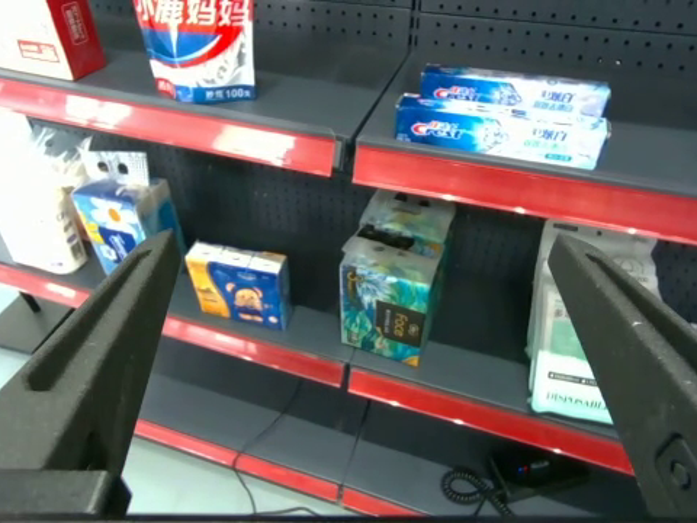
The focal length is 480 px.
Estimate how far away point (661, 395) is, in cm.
8.4
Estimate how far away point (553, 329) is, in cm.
72.1
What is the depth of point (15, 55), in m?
0.608
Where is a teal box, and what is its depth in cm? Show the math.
Location: (127, 212)
Opposite edges: (88, 231), (173, 209)
Apparent size = √((173 - 88)² + (231 - 209)²) = 88 px
True size ≈ 14.7 cm
Depth = focal length × true size / apparent size = 480 × 14.7 / 88 = 80.2 cm
